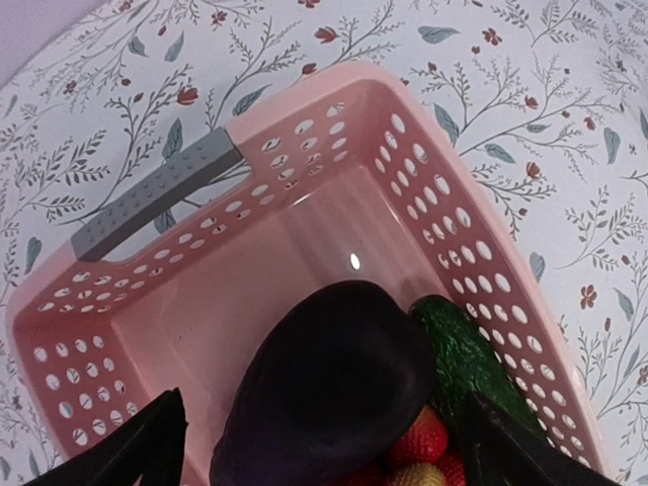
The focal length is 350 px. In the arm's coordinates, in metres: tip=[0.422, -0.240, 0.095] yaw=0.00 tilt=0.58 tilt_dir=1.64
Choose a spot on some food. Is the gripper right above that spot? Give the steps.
Food: pixel (336, 384)
Where the gripper would land: (325, 385)
Error right in the picture ≈ 0.004 m
Error up in the picture ≈ 0.000 m
Picture right, in the arm's axes = (cos(yaw), sin(yaw)) = (cos(0.00), sin(0.00)) = (1.000, 0.000)
Picture up, in the arm's axes = (-sin(yaw), cos(yaw)) = (0.000, 1.000)
Move = error right × picture right + error up × picture up = 0.004 × (1.000, 0.000) + 0.000 × (0.000, 1.000) = (0.004, 0.000) m
Goal = tip + move = (0.422, -0.240) + (0.004, 0.000) = (0.426, -0.240) m
Distance to move = √(0.004² + 0.000²) = 0.004 m
Lined up (within 0.02 m)? 0.004 < 0.02, so yes
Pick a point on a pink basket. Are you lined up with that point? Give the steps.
Pink basket: pixel (358, 191)
Where the gripper would land: (325, 385)
Error right in the picture ≈ 0.016 m
Error up in the picture ≈ 0.091 m
Picture right, in the arm's axes = (cos(yaw), sin(yaw)) = (cos(0.00), sin(0.00)) = (1.000, 0.000)
Picture up, in the arm's axes = (-sin(yaw), cos(yaw)) = (0.000, 1.000)
Move = error right × picture right + error up × picture up = 0.016 × (1.000, 0.000) + 0.091 × (0.000, 1.000) = (0.016, 0.091) m
Goal = tip + move = (0.422, -0.240) + (0.016, 0.091) = (0.438, -0.149) m
Distance to move = √(0.016² + 0.091²) = 0.092 m
Lined up (within 0.02 m)? 0.092 ≥ 0.02, so no
